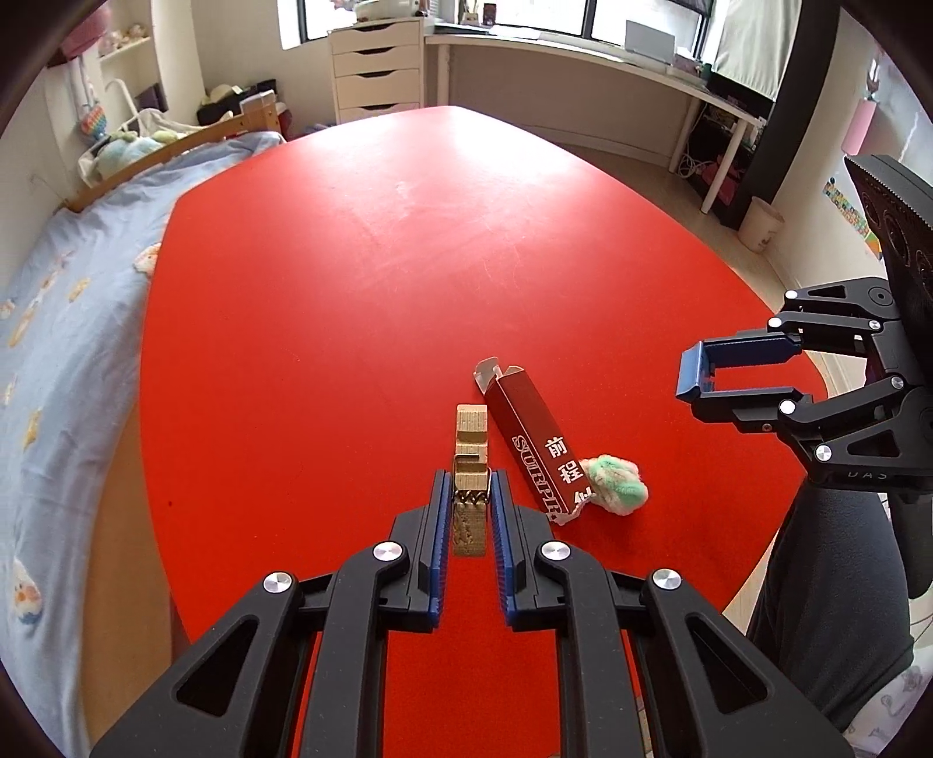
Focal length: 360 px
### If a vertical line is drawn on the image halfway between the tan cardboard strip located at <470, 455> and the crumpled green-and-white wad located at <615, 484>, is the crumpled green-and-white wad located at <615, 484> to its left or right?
right

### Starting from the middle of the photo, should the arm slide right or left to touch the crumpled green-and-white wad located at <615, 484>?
right

